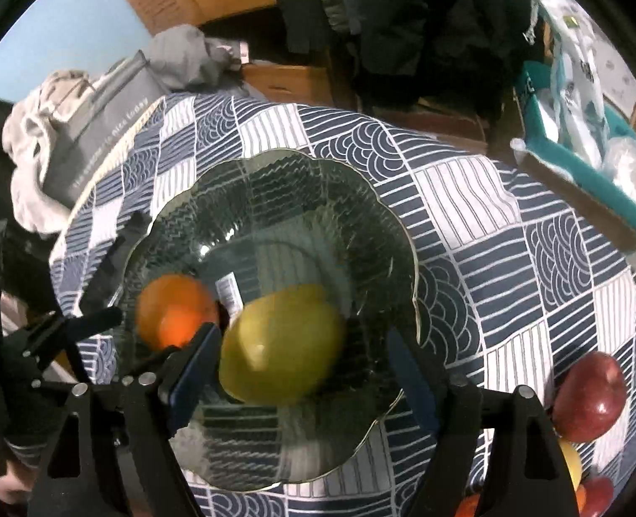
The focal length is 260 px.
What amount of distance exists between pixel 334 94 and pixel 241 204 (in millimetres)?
563

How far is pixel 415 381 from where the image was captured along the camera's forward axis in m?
0.076

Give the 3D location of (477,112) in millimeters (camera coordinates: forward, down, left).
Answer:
(461, -350, -390)

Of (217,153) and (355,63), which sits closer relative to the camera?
(217,153)

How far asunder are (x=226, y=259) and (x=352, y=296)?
117mm

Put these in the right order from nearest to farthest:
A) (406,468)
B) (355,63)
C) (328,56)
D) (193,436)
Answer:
(406,468)
(193,436)
(328,56)
(355,63)

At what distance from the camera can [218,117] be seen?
0.284 metres

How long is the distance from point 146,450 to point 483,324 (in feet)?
0.573

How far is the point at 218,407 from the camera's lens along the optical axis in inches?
6.82

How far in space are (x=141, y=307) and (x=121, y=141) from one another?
39.1 centimetres

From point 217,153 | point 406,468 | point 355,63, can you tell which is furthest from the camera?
point 355,63

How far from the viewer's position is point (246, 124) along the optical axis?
0.869ft

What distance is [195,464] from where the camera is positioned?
143 mm

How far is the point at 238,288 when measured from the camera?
20.9 centimetres

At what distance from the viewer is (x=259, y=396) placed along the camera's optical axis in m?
0.124

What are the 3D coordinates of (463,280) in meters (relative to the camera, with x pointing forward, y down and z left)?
(0.152, 0.015, -0.097)

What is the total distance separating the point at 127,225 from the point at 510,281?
410mm

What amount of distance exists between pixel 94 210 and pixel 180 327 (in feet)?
1.093

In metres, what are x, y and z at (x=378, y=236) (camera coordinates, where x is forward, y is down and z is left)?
(0.160, -0.014, -0.038)

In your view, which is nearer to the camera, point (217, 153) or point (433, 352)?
point (433, 352)

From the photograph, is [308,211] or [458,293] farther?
[308,211]

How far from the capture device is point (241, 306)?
20.0 cm

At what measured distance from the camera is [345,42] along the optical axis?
1.195 feet
